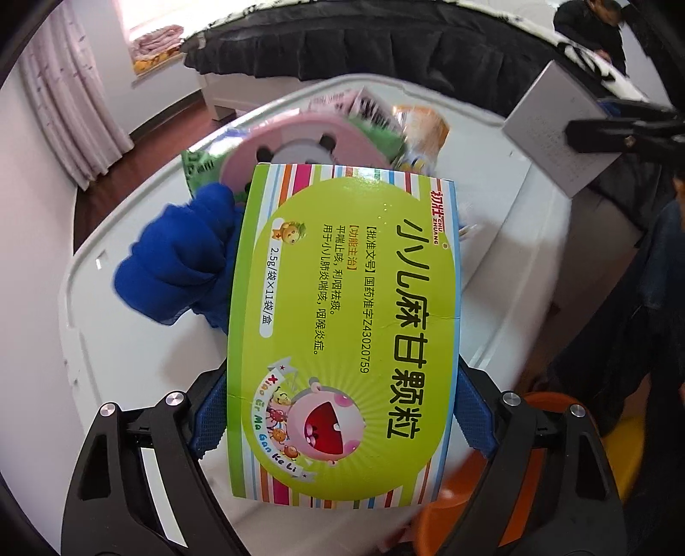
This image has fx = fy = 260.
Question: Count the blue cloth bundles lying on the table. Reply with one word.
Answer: One

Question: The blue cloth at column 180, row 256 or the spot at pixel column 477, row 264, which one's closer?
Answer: The blue cloth at column 180, row 256

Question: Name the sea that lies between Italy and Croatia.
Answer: The Adriatic Sea

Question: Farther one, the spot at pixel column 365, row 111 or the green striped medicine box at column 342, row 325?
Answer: The spot at pixel column 365, row 111

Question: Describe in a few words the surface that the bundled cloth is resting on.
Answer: A white plastic tabletop

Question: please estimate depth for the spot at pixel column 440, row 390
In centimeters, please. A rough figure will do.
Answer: 8 cm

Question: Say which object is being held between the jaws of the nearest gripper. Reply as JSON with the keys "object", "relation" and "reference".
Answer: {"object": "green medicine box", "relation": "between", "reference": "gripper jaws"}

